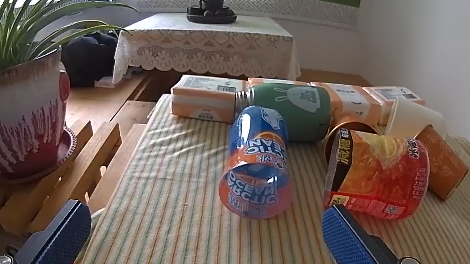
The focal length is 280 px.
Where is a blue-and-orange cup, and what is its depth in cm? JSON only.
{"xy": [257, 165], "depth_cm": 22.4}
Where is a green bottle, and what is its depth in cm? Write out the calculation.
Location: (290, 108)
Edge pixels: (236, 103), (331, 118)
Size in the image = sqrt((331 - 236)^2 + (118 - 103)^2) = 96 px
Actual size ≈ 12.5 cm
Depth = focal length * actual size / size in the image = 280 * 12.5 / 96 = 36.5 cm
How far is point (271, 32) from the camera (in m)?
1.086
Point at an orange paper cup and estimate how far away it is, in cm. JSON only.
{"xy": [443, 163], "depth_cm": 24.5}
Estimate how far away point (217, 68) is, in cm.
111.5
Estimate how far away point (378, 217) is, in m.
0.244
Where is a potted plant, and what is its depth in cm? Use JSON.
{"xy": [12, 115], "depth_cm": 23.8}
